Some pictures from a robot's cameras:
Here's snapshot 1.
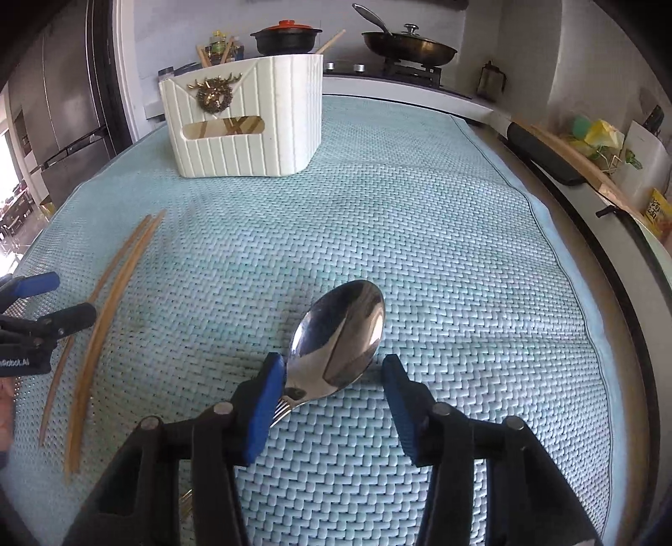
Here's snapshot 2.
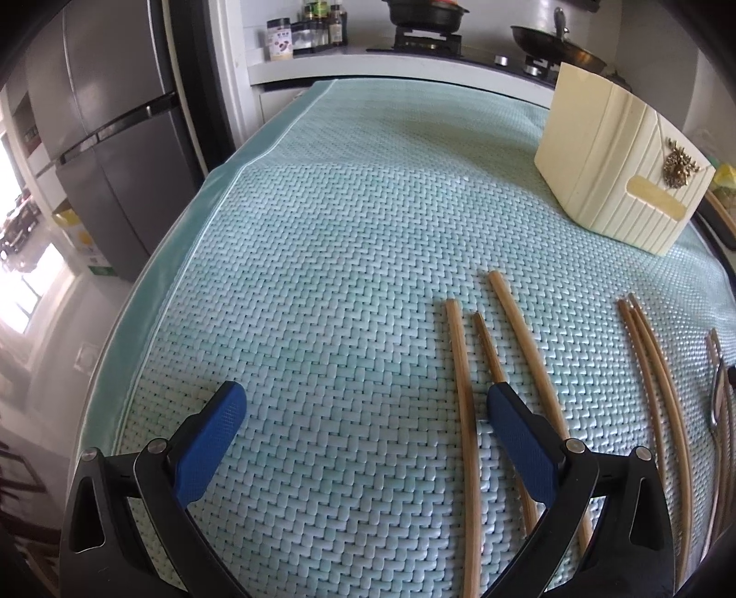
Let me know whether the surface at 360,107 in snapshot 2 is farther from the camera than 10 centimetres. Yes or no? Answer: Yes.
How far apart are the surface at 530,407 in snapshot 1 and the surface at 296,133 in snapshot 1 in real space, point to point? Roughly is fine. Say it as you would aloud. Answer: Twenty-eight centimetres.
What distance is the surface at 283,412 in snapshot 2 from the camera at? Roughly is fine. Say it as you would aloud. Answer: Eleven centimetres.
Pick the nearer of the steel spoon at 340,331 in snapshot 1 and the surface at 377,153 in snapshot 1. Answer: The steel spoon at 340,331 in snapshot 1.
